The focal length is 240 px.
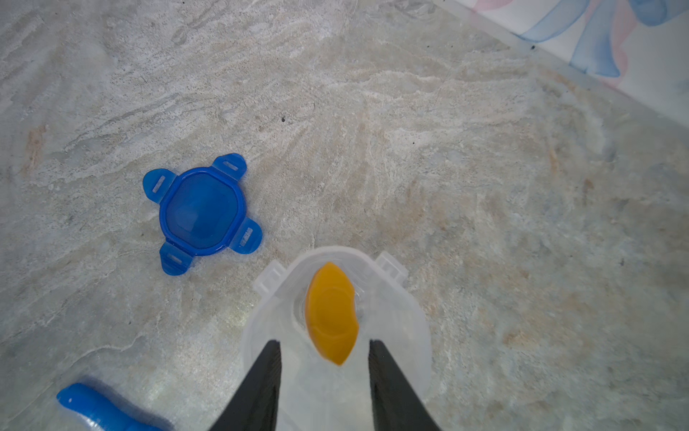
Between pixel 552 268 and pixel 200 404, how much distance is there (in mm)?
378

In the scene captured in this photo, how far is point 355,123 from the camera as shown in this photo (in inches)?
10.98

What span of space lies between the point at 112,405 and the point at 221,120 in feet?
0.907

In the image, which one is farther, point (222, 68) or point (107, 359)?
point (222, 68)

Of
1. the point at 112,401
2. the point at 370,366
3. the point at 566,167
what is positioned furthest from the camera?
the point at 566,167

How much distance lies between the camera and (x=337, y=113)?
0.919 ft

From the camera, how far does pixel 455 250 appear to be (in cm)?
25.8

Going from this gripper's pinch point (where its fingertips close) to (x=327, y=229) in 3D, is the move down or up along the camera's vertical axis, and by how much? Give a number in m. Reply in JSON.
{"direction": "up", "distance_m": 0.037}

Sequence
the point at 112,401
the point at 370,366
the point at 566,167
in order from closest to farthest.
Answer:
the point at 370,366
the point at 112,401
the point at 566,167

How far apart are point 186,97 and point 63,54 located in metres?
0.154

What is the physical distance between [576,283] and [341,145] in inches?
11.37

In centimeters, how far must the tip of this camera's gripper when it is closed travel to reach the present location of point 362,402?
17.9

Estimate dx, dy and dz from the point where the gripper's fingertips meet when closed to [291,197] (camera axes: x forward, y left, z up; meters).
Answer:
(0.166, 0.041, 0.069)

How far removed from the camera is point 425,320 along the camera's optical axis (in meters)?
0.244

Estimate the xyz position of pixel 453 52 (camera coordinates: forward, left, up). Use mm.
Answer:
(299, -155, 188)

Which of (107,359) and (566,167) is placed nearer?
(107,359)

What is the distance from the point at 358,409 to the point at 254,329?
0.122 metres

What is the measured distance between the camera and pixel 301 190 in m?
0.263

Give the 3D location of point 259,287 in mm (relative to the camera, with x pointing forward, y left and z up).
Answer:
(238, 69, -66)

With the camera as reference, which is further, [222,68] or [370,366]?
[222,68]

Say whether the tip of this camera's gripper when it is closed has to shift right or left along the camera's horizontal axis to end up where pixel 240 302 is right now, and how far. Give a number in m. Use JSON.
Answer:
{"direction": "left", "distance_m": 0.089}

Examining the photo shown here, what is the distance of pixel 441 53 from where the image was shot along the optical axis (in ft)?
0.980

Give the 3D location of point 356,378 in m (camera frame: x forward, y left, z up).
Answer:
(0.232, -0.027, -0.146)

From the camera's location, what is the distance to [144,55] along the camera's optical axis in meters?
0.283

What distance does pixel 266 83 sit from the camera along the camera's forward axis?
28.3 centimetres

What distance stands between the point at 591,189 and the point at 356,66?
0.303m

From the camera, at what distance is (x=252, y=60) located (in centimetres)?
28.7
